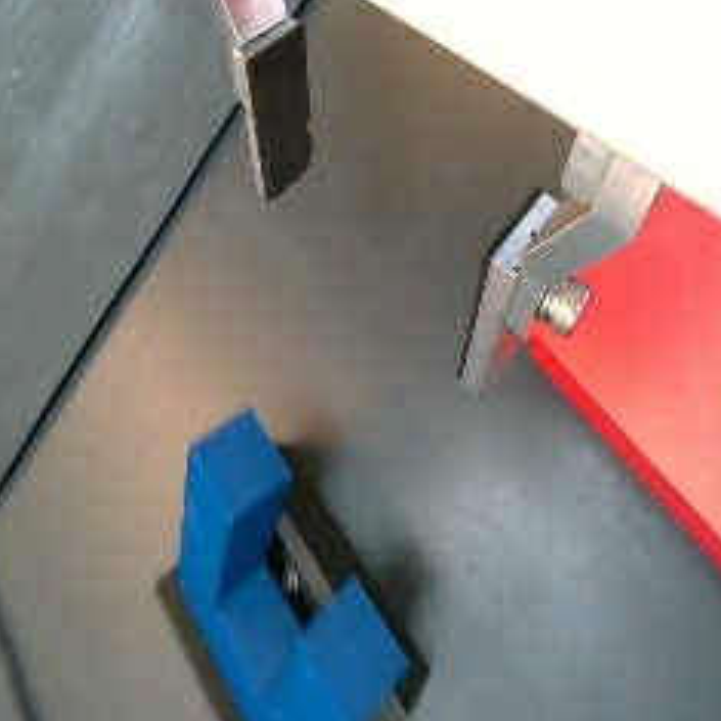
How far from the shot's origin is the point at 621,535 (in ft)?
0.716

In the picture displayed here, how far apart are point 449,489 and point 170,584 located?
0.505 ft

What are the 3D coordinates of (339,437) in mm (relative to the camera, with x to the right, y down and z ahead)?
(-12, 32, 268)

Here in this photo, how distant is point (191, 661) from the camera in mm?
240

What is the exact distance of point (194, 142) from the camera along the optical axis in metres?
0.310

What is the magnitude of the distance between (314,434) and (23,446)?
9.39 inches

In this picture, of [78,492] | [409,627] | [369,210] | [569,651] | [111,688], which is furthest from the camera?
[78,492]

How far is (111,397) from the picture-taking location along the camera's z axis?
325mm

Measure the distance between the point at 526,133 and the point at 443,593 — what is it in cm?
18.3

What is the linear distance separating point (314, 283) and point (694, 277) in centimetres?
18.4

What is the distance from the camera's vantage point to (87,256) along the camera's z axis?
1.029 feet

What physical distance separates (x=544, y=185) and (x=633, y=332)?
0.091 m

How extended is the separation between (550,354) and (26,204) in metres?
0.317

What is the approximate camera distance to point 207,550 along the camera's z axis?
8.09 inches

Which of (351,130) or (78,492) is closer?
(351,130)

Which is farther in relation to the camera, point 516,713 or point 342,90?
point 342,90

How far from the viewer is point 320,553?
0.223m

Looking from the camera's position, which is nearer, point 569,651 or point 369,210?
point 569,651

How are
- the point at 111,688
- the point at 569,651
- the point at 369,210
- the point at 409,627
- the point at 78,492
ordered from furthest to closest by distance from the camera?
the point at 78,492 → the point at 111,688 → the point at 369,210 → the point at 409,627 → the point at 569,651

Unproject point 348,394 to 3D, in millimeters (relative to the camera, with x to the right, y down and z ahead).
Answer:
(-7, 14, 269)

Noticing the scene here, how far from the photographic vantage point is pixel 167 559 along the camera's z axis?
0.970 feet

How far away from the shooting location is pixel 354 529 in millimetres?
259

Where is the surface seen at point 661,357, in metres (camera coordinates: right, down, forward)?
(0.108, -0.001, 0.174)
